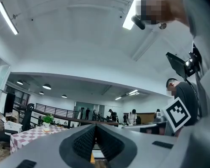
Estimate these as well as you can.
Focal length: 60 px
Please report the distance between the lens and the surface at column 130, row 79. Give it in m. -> about 2.151 metres
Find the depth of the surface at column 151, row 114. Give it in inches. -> about 156.0 inches
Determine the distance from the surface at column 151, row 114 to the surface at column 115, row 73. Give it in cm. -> about 440.6 centimetres
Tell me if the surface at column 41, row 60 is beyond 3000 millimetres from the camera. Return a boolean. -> false
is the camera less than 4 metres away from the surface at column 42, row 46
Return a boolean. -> true
